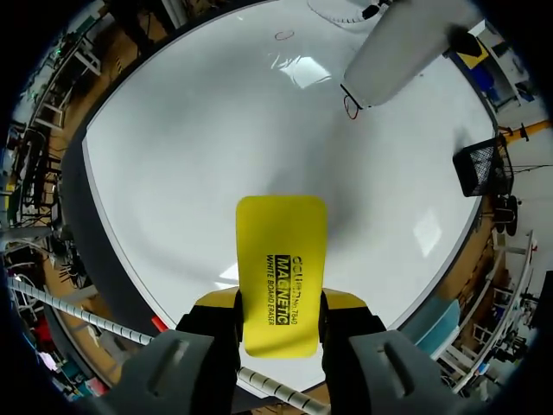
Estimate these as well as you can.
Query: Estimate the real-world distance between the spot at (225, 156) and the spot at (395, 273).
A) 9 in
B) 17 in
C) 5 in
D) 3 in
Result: A)
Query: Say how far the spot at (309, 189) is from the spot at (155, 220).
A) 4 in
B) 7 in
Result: B)
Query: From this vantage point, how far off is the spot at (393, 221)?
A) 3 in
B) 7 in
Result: B)
